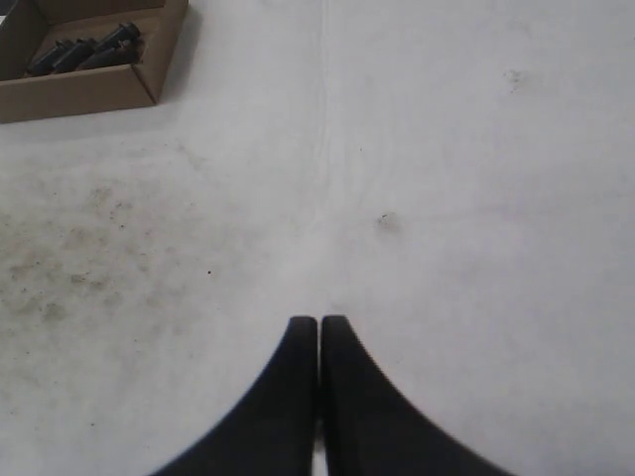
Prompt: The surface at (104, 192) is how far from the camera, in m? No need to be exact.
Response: 0.35 m.

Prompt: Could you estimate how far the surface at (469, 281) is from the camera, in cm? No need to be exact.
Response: The surface at (469, 281) sits about 27 cm away.

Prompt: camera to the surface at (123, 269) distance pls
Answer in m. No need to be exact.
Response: The camera is 0.31 m from the surface at (123, 269).

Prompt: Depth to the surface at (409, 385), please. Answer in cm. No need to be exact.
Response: Depth: 24 cm.

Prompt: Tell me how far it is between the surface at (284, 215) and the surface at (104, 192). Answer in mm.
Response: 135 mm

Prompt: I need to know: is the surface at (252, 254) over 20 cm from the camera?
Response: yes

